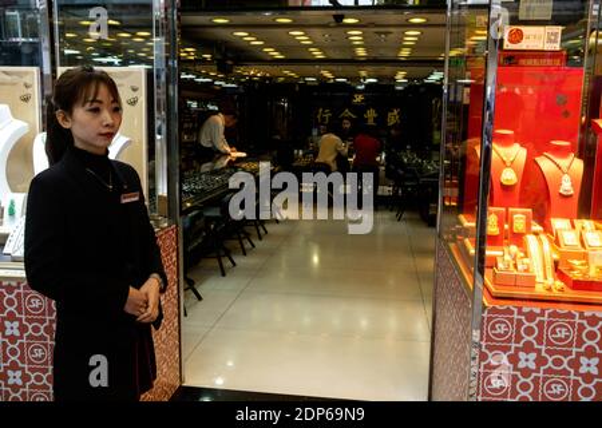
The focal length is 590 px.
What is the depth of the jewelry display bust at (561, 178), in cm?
234.8
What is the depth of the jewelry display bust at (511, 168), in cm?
236.3
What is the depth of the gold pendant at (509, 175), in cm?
235.0
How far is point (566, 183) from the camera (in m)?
2.34
